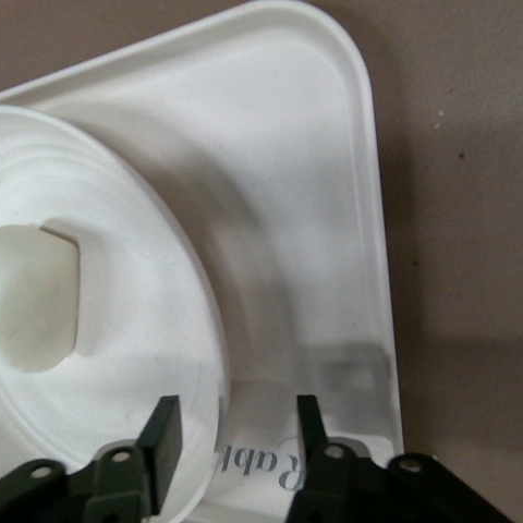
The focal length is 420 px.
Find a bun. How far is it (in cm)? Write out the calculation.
Pixel: (12, 294)
Edge pixels: (7, 365), (17, 226)
Size in the image = sqrt((17 - 7)^2 + (365 - 226)^2) = 139 px
Physical size ≈ 6.0 cm
Distance from the camera = focal length * physical size / size in the image = 420 * 6.0 / 139 = 18.1 cm
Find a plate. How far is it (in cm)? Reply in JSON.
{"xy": [144, 306], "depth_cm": 19.0}
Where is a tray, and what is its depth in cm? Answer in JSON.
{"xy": [306, 218], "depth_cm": 15.0}
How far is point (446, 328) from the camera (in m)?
0.14
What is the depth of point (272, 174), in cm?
15.1
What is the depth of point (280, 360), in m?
0.17
